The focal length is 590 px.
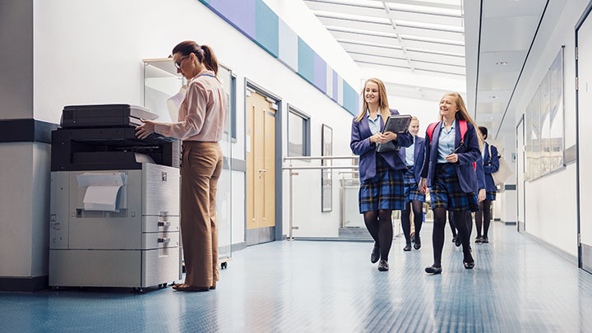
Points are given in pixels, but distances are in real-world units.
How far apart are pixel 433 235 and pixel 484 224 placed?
379 centimetres

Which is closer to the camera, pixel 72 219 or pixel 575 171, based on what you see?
pixel 72 219

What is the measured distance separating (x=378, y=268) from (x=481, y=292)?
1.10 metres

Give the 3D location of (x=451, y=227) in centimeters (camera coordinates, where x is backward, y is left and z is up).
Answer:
(-737, -193, -75)

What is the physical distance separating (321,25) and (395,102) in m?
7.39

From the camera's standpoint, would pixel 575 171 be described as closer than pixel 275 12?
Yes

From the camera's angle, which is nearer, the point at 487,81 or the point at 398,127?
the point at 398,127

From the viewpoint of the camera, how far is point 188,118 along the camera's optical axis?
317cm

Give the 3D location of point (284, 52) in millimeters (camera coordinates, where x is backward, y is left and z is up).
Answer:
(-8141, 152, 1566)

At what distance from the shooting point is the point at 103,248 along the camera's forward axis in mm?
3314

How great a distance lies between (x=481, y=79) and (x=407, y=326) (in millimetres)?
7304

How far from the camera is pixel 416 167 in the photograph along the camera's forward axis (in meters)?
5.62

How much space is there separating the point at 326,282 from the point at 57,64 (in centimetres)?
211

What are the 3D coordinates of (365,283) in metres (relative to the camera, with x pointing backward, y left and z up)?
(-3.70, -0.43, -0.73)

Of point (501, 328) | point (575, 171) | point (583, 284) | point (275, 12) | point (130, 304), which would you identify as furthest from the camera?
point (275, 12)

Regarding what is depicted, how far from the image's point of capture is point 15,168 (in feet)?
11.0

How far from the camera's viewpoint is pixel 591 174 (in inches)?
171

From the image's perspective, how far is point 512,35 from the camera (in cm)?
651

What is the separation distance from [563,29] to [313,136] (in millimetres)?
4894

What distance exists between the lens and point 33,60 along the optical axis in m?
3.36

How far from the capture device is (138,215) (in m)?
3.28

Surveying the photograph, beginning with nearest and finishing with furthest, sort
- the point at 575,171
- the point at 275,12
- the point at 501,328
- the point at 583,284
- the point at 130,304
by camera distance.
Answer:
the point at 501,328 → the point at 130,304 → the point at 583,284 → the point at 575,171 → the point at 275,12

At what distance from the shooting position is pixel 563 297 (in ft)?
10.5
